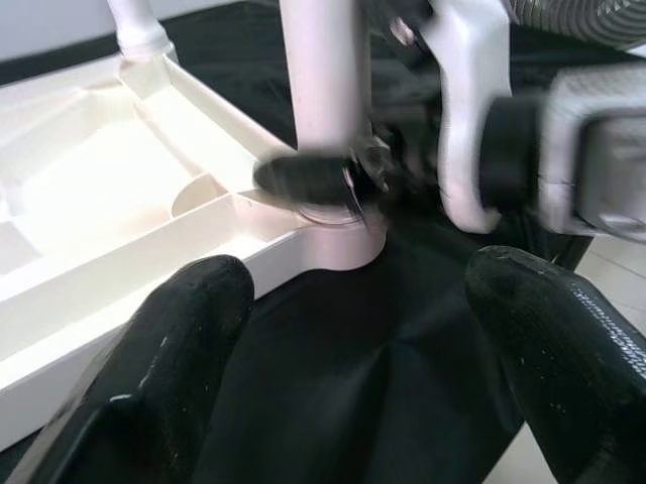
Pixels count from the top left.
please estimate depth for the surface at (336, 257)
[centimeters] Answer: 23.3 cm
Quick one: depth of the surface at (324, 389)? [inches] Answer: 7.5 in
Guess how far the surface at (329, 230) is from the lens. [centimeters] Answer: 21.7 cm
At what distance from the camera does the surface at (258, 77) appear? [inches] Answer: 16.8 in
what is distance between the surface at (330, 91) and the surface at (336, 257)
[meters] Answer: 0.090 m
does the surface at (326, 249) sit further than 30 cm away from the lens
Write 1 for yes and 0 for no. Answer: 0
